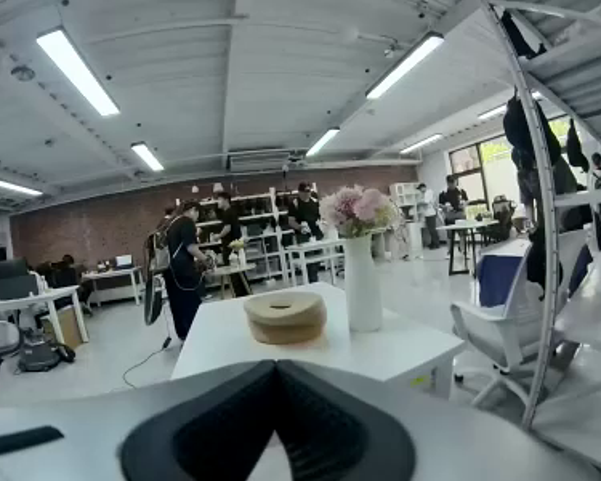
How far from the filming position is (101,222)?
396.1 cm

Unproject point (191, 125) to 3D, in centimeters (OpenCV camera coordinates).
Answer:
(-168.6, -182.7, 338.3)

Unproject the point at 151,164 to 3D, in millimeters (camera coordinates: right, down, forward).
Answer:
(-2466, -1296, 3510)

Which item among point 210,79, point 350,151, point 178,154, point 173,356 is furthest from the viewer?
point 350,151

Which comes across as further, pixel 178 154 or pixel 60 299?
pixel 178 154

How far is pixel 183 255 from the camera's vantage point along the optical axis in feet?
6.737

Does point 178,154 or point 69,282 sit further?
point 178,154

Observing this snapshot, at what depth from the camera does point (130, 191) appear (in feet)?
13.764

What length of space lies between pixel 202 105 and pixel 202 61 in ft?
2.924

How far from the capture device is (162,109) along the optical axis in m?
2.728

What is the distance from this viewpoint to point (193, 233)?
208.9 centimetres

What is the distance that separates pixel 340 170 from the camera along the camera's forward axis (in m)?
5.147

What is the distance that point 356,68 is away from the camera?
8.739 ft

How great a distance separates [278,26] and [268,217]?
11.649ft

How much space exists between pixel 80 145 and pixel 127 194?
1.536 meters

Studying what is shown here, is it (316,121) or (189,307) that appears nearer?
(189,307)

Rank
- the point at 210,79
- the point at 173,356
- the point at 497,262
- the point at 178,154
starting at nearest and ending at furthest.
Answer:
1. the point at 497,262
2. the point at 173,356
3. the point at 210,79
4. the point at 178,154

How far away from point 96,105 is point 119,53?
0.531 meters

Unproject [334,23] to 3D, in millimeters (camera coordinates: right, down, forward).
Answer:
(364, -2057, 1861)

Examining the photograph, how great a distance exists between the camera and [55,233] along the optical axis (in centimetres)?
360.0

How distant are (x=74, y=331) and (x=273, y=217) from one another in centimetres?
397.7

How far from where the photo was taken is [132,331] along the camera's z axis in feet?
8.890

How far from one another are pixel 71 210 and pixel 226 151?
3547 mm
